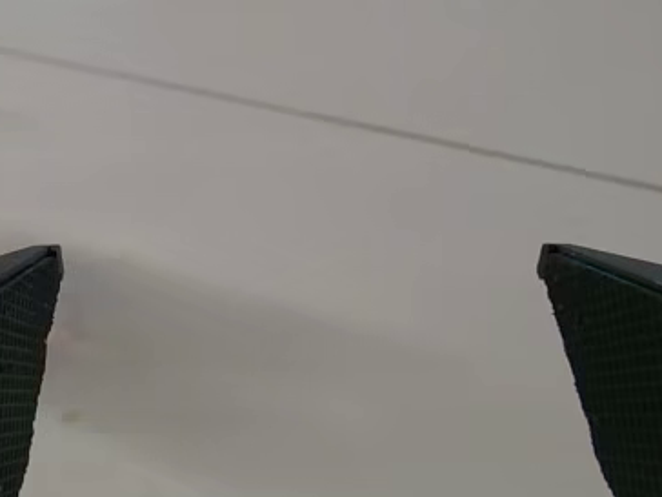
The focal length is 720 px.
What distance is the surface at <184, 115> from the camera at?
35.1 cm
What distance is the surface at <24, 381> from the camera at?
8.3 cm
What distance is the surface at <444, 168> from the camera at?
32.3 cm
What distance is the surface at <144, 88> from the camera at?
37.1 cm
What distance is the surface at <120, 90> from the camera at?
37.0 cm
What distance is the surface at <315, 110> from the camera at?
36.0 cm
